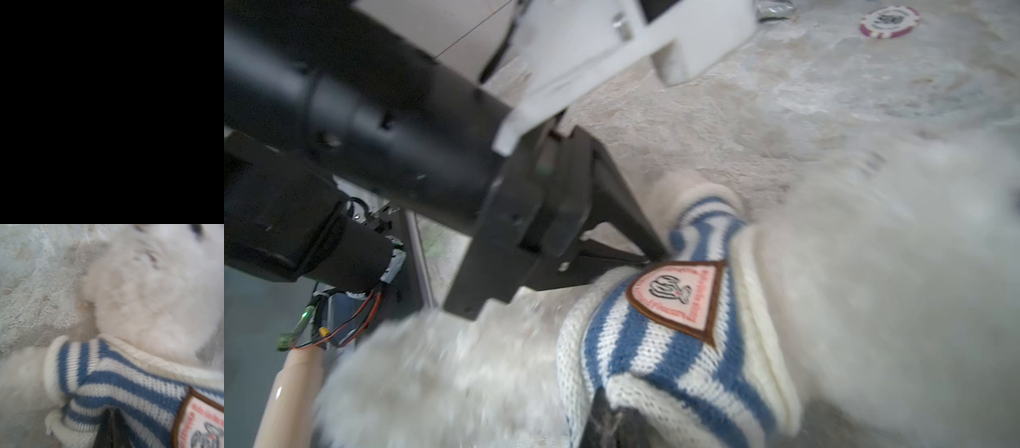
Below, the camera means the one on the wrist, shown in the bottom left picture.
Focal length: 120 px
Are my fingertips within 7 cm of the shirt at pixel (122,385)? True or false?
true

